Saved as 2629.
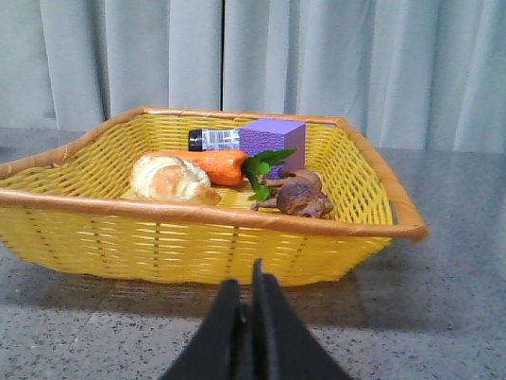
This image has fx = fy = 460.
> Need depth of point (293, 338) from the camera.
3.3 inches
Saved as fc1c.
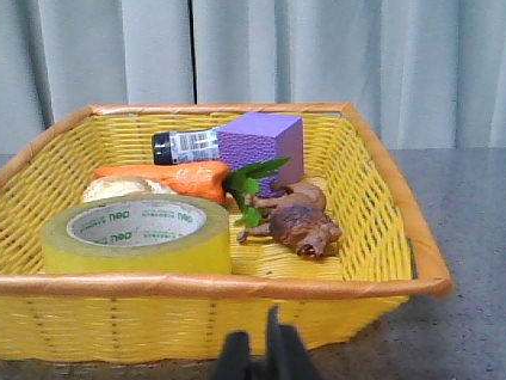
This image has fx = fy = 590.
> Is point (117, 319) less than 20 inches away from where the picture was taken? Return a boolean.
true
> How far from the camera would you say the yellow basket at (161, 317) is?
11.0 inches
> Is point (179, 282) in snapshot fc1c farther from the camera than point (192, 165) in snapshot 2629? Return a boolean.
false
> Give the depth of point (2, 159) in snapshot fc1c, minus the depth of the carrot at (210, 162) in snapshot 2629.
10.0 inches
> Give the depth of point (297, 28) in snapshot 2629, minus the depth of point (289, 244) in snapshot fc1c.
12.1 inches
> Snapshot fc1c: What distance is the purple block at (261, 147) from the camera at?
20.6 inches
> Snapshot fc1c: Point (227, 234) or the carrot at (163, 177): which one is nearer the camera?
point (227, 234)
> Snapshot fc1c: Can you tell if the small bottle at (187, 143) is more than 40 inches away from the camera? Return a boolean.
false
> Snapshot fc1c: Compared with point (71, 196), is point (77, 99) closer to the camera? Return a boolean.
false
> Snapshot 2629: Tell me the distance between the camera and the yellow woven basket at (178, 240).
10.7 inches
